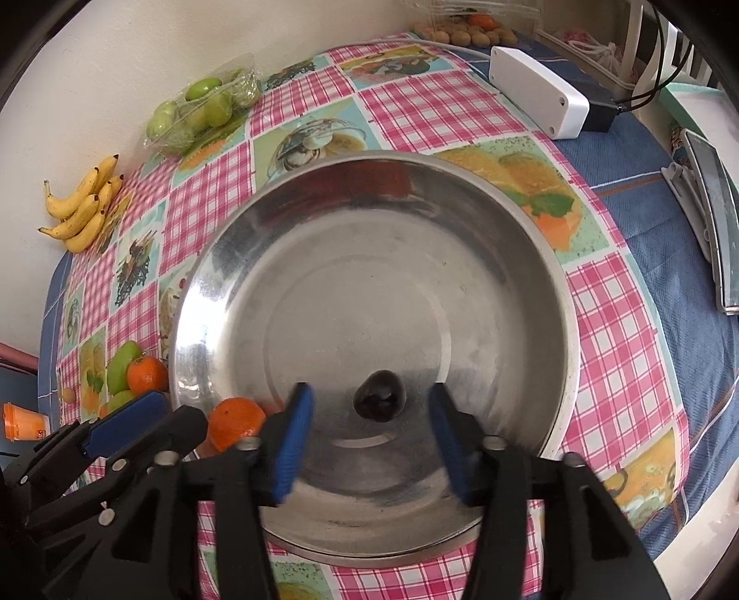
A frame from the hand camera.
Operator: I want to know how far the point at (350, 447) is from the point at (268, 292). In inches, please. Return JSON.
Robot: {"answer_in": 4.5}
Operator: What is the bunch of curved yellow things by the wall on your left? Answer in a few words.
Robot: A bunch of bananas
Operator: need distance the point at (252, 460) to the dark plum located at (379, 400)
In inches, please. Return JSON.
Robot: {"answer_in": 2.8}
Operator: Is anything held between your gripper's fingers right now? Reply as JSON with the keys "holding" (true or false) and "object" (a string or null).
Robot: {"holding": false, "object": null}
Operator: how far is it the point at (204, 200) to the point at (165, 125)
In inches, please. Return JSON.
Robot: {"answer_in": 7.2}
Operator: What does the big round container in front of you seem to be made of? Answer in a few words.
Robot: Shiny metal, likely stainless steel
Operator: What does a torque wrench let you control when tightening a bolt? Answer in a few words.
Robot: How much turning force is applied
